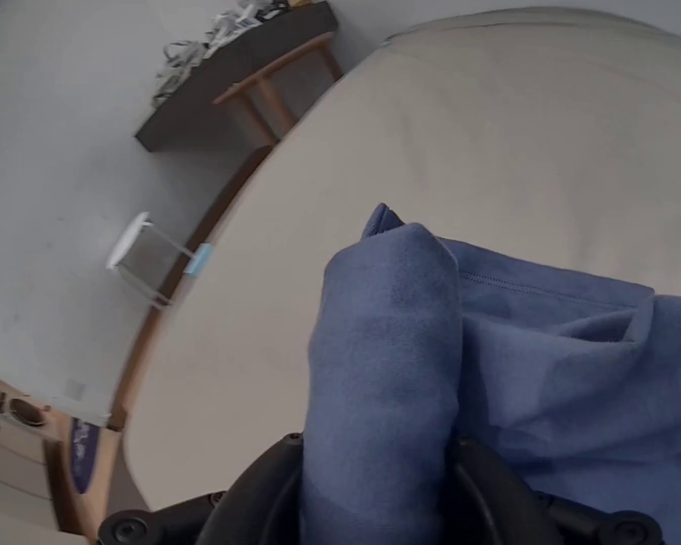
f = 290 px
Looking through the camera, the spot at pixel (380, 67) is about 0.560 m away.
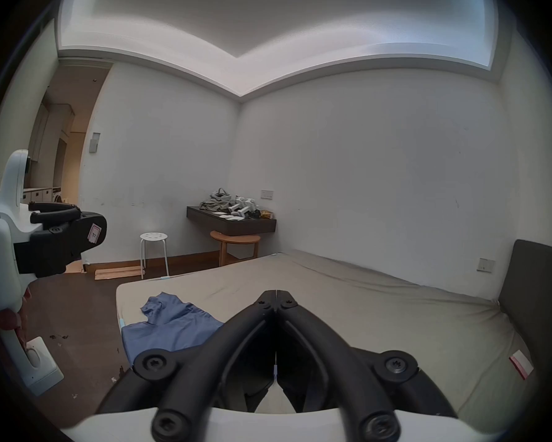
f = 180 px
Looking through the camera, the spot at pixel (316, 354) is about 0.055 m away.
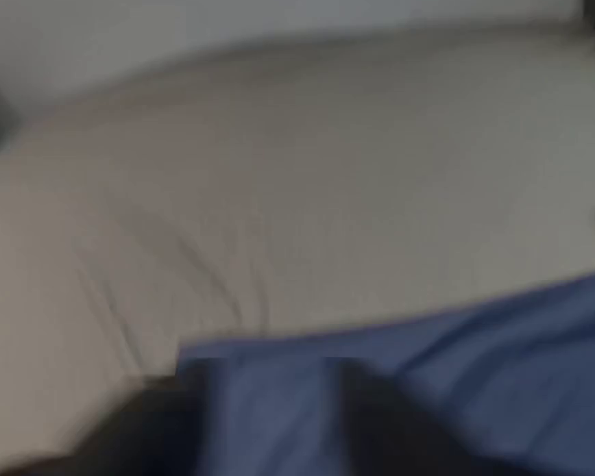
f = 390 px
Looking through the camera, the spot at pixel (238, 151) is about 0.598 m away.
